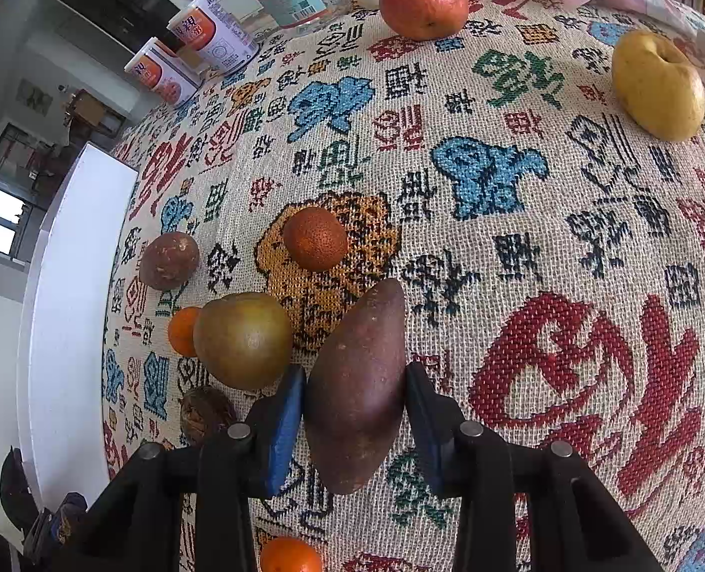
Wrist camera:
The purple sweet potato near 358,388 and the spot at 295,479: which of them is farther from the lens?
the spot at 295,479

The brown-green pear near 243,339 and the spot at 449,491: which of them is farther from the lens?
the brown-green pear near 243,339

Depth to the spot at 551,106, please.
about 12.8 cm

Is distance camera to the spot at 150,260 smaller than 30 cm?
yes

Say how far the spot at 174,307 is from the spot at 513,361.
about 22.9 cm

